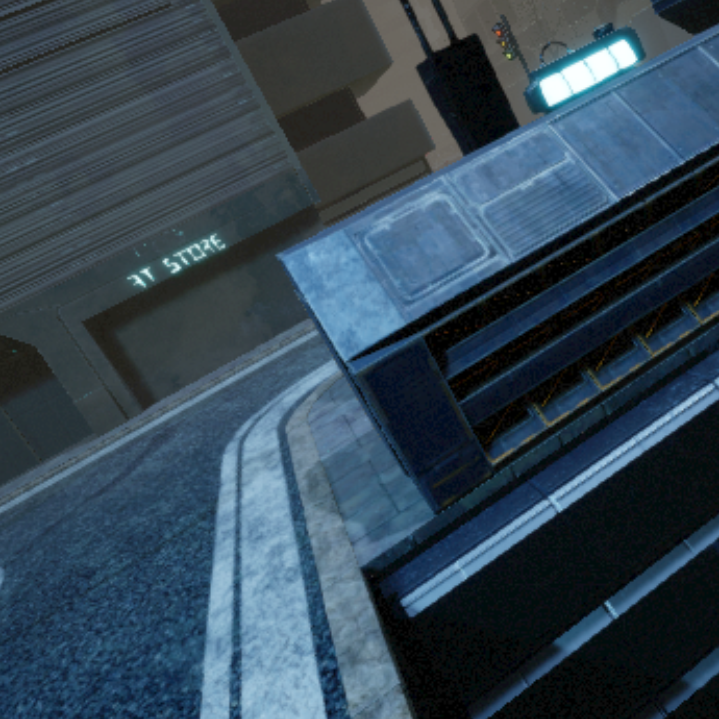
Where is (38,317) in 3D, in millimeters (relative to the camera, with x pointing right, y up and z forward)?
(-6051, 911, 14317)

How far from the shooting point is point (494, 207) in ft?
15.7

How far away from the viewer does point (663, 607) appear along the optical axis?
15.4 feet

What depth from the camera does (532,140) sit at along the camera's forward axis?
16.3 ft

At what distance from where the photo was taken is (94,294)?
14386mm

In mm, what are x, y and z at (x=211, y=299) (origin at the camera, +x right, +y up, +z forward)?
(-3008, 1364, 14980)

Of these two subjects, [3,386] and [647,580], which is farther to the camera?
[3,386]

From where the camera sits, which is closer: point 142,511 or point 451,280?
point 451,280

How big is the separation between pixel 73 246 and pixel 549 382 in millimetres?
11770

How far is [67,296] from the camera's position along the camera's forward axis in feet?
47.0

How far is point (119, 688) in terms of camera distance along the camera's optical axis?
5091 millimetres

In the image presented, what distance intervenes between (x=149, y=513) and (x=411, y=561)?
4562 millimetres

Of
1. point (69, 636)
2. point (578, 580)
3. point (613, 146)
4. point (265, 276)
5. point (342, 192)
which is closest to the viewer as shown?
point (578, 580)

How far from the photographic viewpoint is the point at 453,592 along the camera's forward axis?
4.37 meters

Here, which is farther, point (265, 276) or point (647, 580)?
point (265, 276)

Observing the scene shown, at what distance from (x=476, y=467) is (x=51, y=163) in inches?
479

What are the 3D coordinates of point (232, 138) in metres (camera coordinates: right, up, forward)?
(-2.54, 4.65, 14.21)

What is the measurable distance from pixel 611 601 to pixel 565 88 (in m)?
4.50

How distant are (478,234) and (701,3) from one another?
6004mm

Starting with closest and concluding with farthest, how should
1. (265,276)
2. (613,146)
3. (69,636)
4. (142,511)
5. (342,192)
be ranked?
(613,146) → (69,636) → (142,511) → (265,276) → (342,192)

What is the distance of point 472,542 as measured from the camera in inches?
178

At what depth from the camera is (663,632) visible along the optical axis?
472cm

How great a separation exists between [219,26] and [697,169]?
38.4ft
